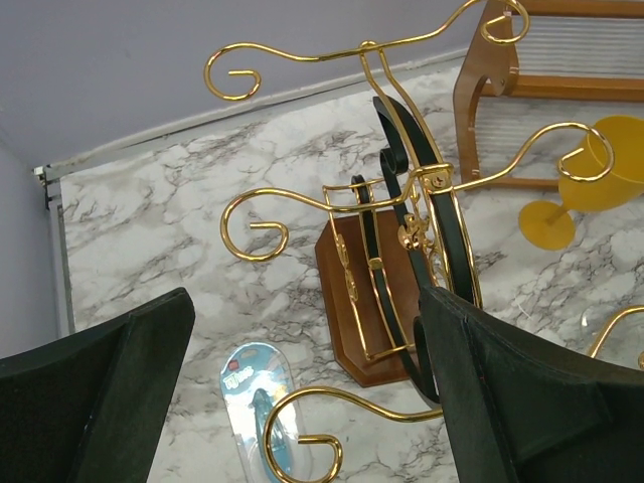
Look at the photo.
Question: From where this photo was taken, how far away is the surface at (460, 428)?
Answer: 0.112 m

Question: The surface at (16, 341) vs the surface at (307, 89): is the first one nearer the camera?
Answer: yes

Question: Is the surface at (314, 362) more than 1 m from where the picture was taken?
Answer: no

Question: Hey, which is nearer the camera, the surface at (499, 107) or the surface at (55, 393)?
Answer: the surface at (55, 393)

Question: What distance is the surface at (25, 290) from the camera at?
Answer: 0.481 m

